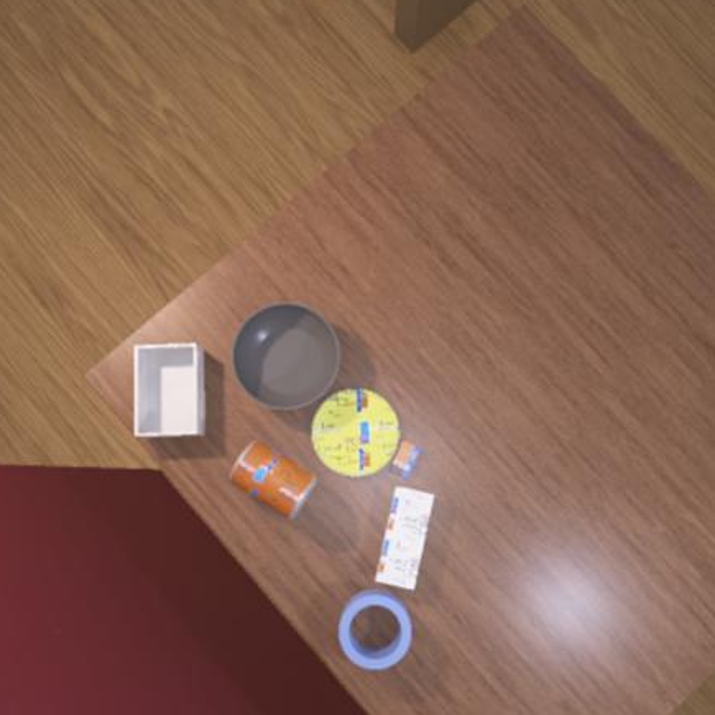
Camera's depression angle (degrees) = 79 deg
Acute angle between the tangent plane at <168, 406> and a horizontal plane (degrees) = 0 deg
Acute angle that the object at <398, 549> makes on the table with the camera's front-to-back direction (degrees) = 17 deg
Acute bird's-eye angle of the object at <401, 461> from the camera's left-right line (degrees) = 65 deg
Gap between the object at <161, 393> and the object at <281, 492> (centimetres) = 7.7 cm
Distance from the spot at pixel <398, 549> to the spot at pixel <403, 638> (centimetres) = 12.4 cm
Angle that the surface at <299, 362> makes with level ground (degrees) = 0 deg
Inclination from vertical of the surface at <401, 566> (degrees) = 90 deg
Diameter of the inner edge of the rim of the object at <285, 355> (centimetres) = 15.6 cm
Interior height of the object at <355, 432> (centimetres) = 0.9 cm
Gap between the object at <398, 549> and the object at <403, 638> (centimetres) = 1.6 cm
